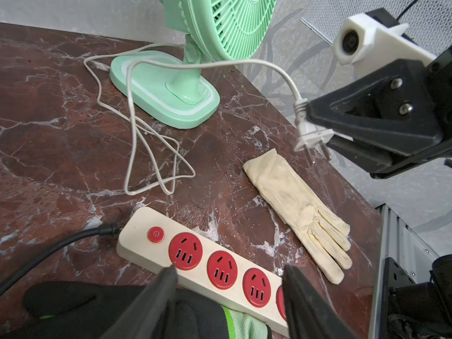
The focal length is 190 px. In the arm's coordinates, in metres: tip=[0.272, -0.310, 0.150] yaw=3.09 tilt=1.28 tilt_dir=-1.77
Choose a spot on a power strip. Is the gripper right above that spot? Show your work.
Power strip: at (148, 245)
Spot straight below the gripper: (167, 320)
Gap right in the image ≈ -0.037 m
Gap up in the image ≈ 0.052 m
Image right, in the arm's axes = (cos(yaw), sin(yaw)) = (cos(3.09), sin(3.09)) = (-0.999, 0.052)
Image up, in the arm's axes = (-sin(yaw), cos(yaw)) = (-0.052, -0.999)
Move = gap right * image right + gap up * image up = -0.037 * (-0.999, 0.052) + 0.052 * (-0.052, -0.999) = (0.034, -0.054) m
Target = tip + move = (0.272, -0.310) + (0.034, -0.054) = (0.306, -0.364) m
Length of the move = sqrt(0.034^2 + (-0.054)^2) = 0.064 m
Lined up (within 0.02 m)? 0.064 >= 0.02, so no
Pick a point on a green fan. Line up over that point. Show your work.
Green fan: at (223, 27)
Spot straight below the gripper: (167, 320)
Gap right in the image ≈ -0.025 m (measured parallel to the ground, though from here the point appears right of the landing spot)
Gap up in the image ≈ 0.255 m
Image right, in the arm's axes = (cos(yaw), sin(yaw)) = (cos(3.09), sin(3.09)) = (-0.999, 0.052)
Image up, in the arm's axes = (-sin(yaw), cos(yaw)) = (-0.052, -0.999)
Move = gap right * image right + gap up * image up = -0.025 * (-0.999, 0.052) + 0.255 * (-0.052, -0.999) = (0.012, -0.256) m
Target = tip + move = (0.272, -0.310) + (0.012, -0.256) = (0.284, -0.566) m
Length of the move = sqrt(0.012^2 + (-0.256)^2) = 0.256 m
Lined up before the move (within 0.02 m)? 0.256 >= 0.02, so no
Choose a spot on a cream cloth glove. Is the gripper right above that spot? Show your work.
Cream cloth glove: at (321, 231)
Spot straight below the gripper: (167, 320)
Gap right in the image ≈ 0.257 m
Gap up in the image ≈ 0.139 m
Image right, in the arm's axes = (cos(yaw), sin(yaw)) = (cos(3.09), sin(3.09)) = (-0.999, 0.052)
Image up, in the arm's axes = (-sin(yaw), cos(yaw)) = (-0.052, -0.999)
Move = gap right * image right + gap up * image up = 0.257 * (-0.999, 0.052) + 0.139 * (-0.052, -0.999) = (-0.264, -0.125) m
Target = tip + move = (0.272, -0.310) + (-0.264, -0.125) = (0.008, -0.435) m
Length of the move = sqrt((-0.264)^2 + (-0.125)^2) = 0.292 m
Lined up (within 0.02 m)? 0.292 >= 0.02, so no
